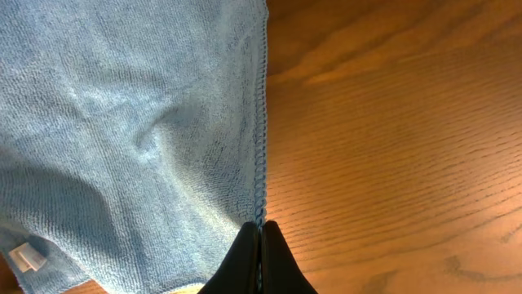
### Tapping the cloth at (133, 119) on its right edge sends it which way, toward the centre or away from the centre of the image?
away from the centre

### Would nudging the white tag at (28, 260) a little to the left in the camera's view make the gap between the white tag at (28, 260) and the gripper larger or smaller?
larger

### To move the white tag at (28, 260) toward the middle of the image, do I slide it right or left?
right

